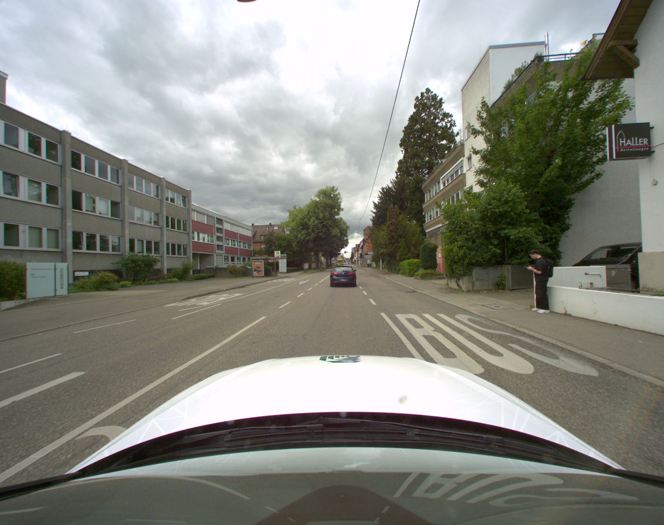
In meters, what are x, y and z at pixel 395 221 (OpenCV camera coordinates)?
(6.63, -4.41, 27.88)

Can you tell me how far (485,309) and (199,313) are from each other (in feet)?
30.5

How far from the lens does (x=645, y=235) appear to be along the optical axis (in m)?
7.17

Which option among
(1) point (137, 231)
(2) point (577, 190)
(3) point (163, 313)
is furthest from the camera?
(1) point (137, 231)

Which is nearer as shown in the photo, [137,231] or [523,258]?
[523,258]

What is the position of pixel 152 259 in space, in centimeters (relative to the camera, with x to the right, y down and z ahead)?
(-1836, -19, 2475)

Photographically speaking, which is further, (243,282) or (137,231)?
(137,231)

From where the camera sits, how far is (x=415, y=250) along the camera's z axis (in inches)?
1091

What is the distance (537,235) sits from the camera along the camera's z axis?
34.0 ft

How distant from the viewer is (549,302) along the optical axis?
6.87 meters

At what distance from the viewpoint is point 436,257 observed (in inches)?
750

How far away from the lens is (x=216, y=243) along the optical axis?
42892mm

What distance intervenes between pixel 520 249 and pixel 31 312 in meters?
19.7

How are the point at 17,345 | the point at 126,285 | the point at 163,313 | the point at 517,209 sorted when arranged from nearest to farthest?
the point at 17,345
the point at 163,313
the point at 517,209
the point at 126,285

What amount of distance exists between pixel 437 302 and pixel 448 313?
7.42 feet

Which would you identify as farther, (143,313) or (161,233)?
(161,233)

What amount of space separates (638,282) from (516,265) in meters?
4.03

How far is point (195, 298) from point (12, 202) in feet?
48.3

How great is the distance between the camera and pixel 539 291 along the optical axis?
6.76m

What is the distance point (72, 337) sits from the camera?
6098 millimetres

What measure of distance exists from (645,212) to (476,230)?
459cm

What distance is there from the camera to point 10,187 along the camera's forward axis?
16.7 m

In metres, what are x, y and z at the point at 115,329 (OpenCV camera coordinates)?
(-5.96, 1.83, 6.70)
